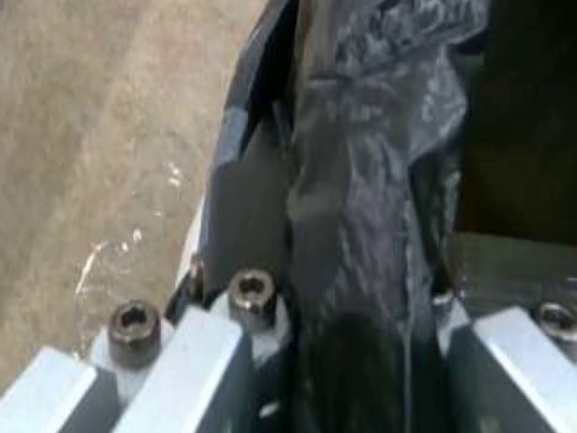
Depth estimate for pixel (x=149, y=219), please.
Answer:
about 0.545 m
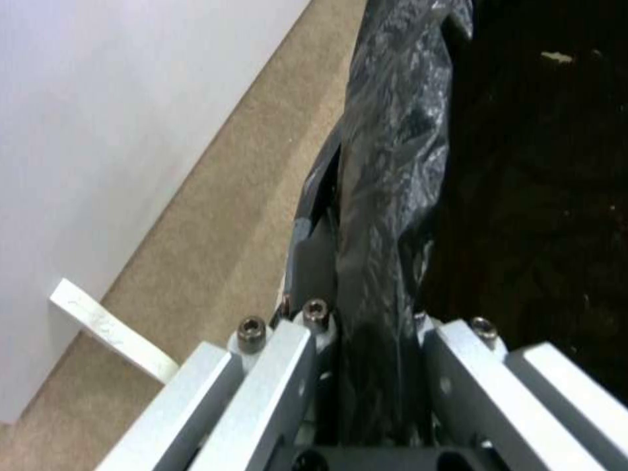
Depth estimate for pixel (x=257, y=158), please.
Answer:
about 0.621 m
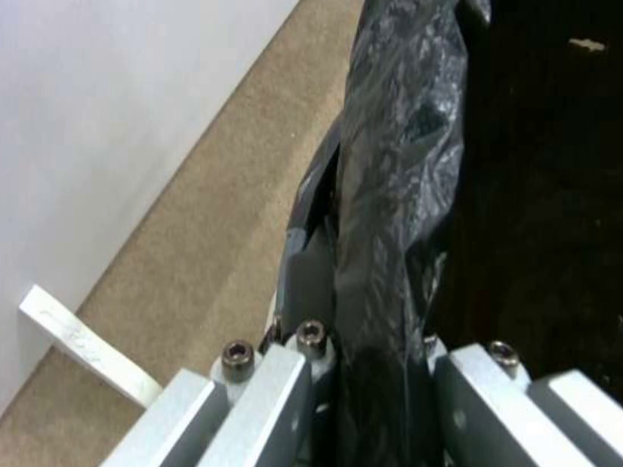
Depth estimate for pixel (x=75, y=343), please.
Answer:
about 0.399 m
